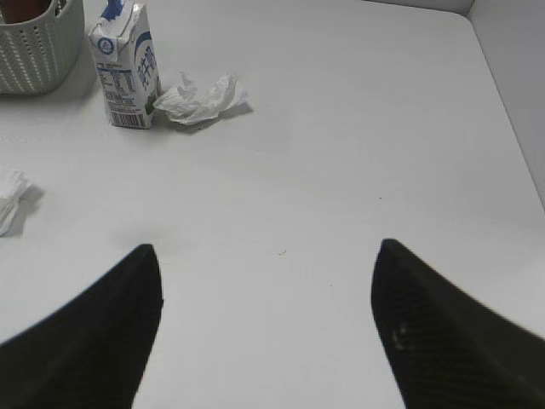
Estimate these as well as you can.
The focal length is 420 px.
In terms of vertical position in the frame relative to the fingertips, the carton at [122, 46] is further up.
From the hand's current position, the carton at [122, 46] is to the left.
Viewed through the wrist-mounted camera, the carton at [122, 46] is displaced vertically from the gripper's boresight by 3.5 cm up.
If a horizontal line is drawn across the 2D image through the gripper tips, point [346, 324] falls below it.
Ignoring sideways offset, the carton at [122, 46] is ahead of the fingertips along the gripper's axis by 28.1 cm.
